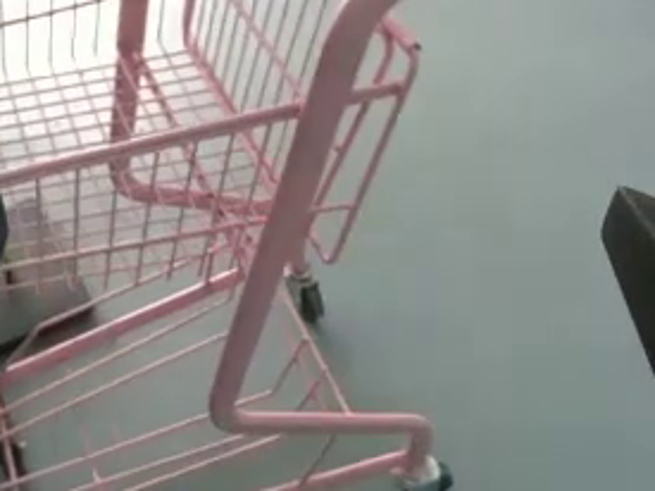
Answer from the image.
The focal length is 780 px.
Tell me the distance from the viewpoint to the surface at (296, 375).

About 1.27 metres from the camera.

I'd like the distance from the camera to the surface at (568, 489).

It's roughly 1.20 metres from the lens.

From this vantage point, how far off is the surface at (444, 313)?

The camera is 1.38 metres from the surface at (444, 313).

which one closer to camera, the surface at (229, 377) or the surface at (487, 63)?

The surface at (229, 377) is closest.

